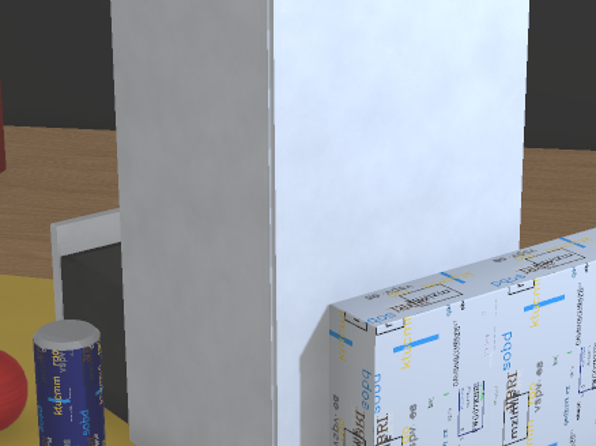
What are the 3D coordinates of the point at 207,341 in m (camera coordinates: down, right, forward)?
(0.091, -0.069, 1.234)

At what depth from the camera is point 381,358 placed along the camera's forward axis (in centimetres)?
114.9

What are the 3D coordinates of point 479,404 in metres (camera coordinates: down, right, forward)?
(0.137, 0.136, 1.223)

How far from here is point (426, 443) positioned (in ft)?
3.938

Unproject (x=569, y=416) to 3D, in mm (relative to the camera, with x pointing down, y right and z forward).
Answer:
(153, 214, 1289)

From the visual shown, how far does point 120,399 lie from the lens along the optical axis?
139.6 cm

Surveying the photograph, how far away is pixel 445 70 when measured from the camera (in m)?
1.185

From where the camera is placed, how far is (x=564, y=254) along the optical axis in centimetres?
126.9

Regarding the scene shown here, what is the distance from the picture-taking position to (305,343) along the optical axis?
3.857 ft

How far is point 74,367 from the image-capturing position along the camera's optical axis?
4.085 feet

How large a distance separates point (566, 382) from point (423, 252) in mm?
164

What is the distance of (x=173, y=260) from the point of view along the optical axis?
4.103 ft

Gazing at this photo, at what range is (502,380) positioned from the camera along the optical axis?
1.231 meters
